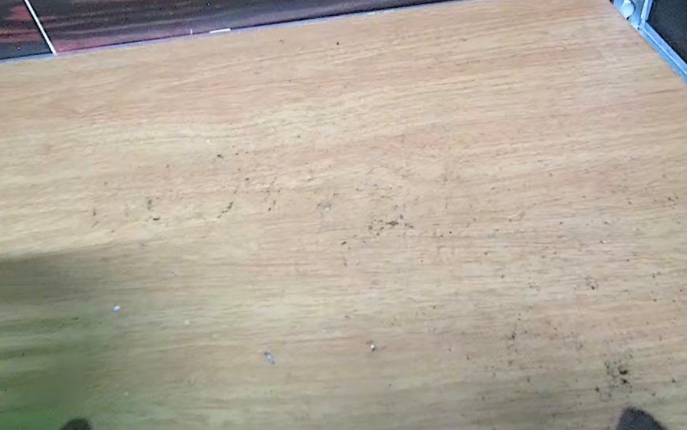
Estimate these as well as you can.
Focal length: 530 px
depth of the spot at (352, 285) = 24.5 cm
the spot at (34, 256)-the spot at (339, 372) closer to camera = The spot at (339, 372)
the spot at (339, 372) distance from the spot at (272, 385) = 2.7 cm
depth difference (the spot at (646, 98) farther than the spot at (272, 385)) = 8.8 cm
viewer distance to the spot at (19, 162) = 33.4 cm
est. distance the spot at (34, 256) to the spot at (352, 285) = 16.8 cm
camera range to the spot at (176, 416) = 21.4 cm
